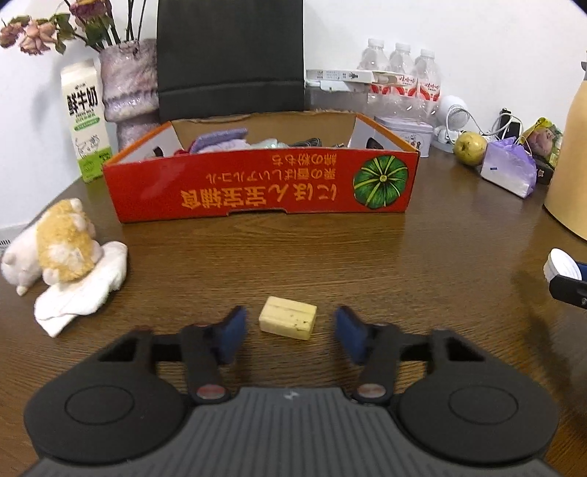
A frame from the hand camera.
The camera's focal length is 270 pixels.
With col = int(2 * x / width), which index would the white cloth located at (x=80, y=293) get, column 1 or column 0? Column 0
Which half of the picture (left or right) would you mask so that the part of the white cloth located at (x=80, y=293) disappears? Left
